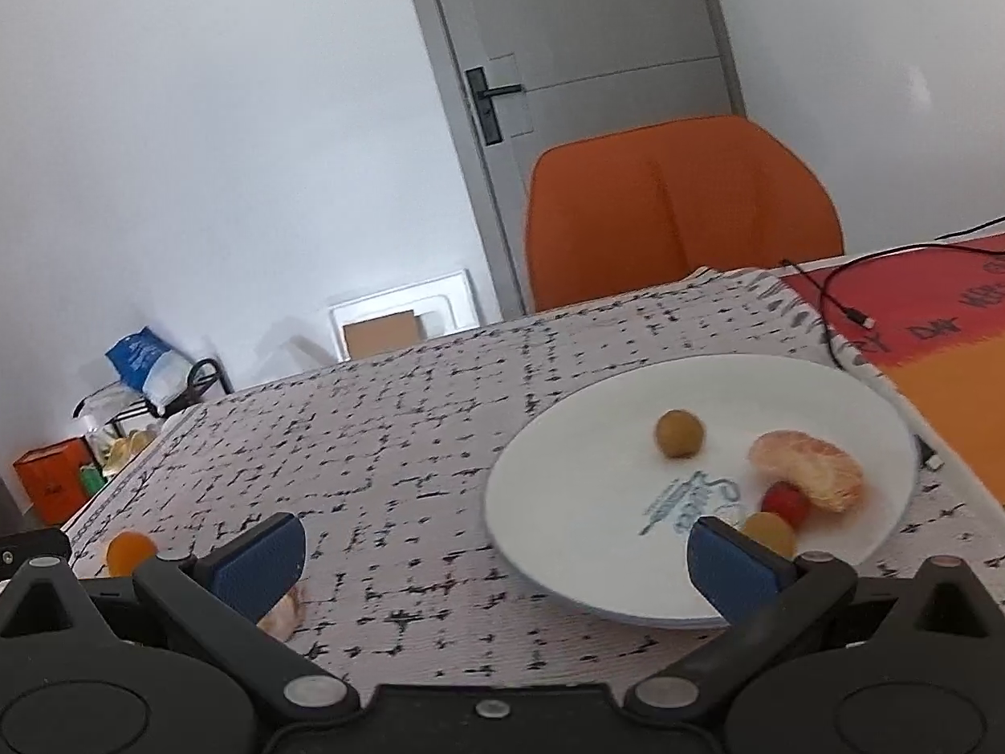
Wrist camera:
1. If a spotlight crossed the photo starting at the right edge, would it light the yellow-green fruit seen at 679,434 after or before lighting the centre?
Before
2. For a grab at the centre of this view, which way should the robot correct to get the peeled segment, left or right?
Right
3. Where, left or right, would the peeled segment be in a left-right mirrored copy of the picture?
Left
